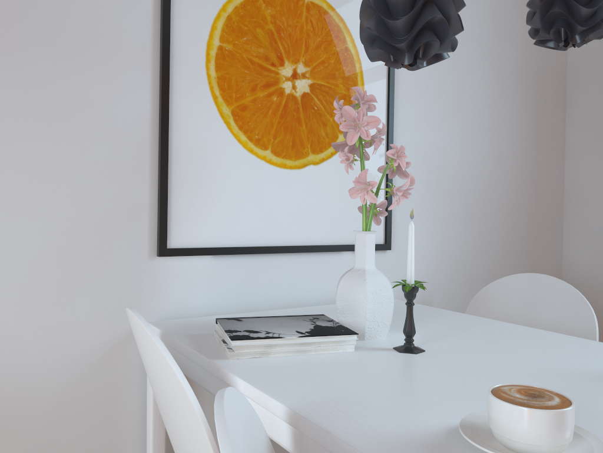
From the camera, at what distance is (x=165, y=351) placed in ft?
2.74

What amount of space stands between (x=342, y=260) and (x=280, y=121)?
483mm

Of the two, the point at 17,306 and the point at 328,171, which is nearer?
the point at 17,306

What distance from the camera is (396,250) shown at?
1.79m

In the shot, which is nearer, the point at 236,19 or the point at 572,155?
the point at 236,19

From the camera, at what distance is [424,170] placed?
186 cm

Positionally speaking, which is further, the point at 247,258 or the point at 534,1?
the point at 247,258

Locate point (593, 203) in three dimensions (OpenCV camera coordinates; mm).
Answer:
(1306, -74, 2212)

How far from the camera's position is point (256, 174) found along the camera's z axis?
1485 millimetres

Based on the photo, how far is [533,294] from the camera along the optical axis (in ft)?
5.50

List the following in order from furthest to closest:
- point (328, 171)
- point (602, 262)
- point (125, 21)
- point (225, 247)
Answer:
1. point (602, 262)
2. point (328, 171)
3. point (225, 247)
4. point (125, 21)

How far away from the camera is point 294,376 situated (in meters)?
0.89

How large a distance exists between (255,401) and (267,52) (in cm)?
102

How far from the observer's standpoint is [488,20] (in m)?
2.03

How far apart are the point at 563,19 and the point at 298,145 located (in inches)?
29.2

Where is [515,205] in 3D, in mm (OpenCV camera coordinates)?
(941, -62, 2137)

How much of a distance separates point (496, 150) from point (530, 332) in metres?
1.00

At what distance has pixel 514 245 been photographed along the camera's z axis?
2140 millimetres

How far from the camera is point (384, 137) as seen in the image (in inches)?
68.5

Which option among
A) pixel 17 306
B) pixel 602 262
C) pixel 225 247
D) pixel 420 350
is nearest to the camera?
pixel 420 350

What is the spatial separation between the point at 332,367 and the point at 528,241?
5.13ft

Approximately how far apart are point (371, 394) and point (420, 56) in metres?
0.54

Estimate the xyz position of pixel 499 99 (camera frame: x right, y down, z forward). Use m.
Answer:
(0.85, -0.48, 2.07)
